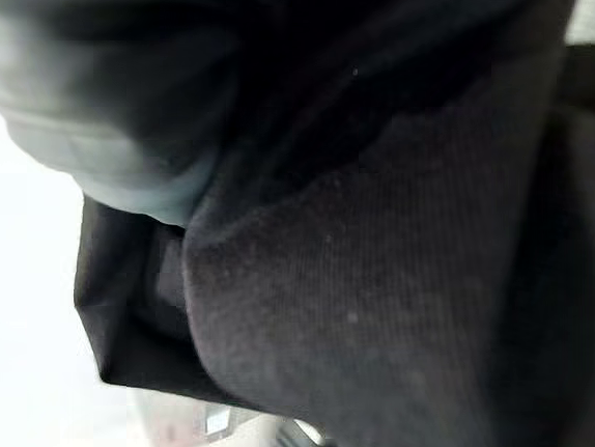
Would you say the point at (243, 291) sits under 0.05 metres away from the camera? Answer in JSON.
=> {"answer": false}
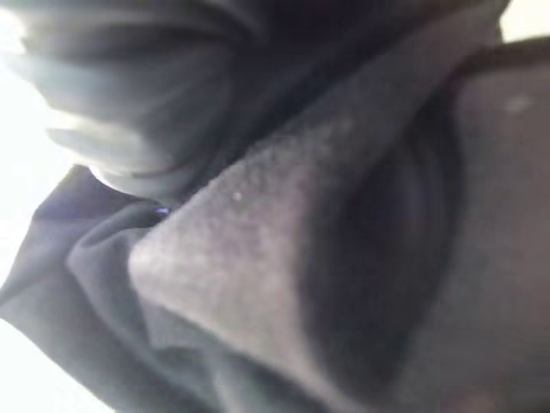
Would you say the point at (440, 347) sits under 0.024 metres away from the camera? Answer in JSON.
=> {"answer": false}
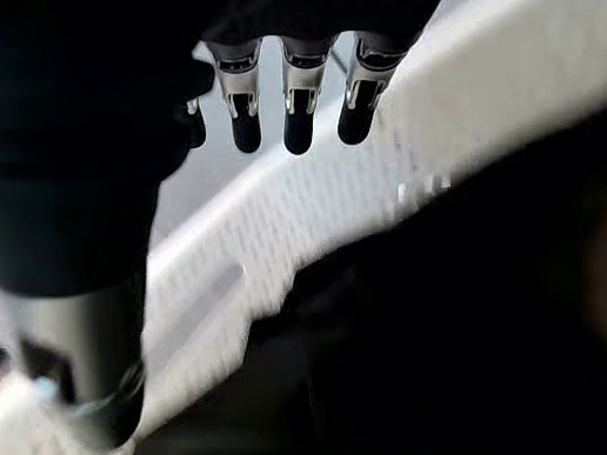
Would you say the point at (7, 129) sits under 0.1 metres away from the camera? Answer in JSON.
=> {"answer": true}
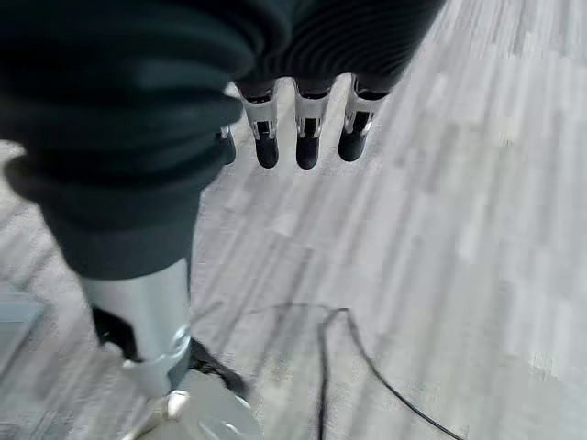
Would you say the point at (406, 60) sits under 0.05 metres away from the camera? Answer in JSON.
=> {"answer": false}
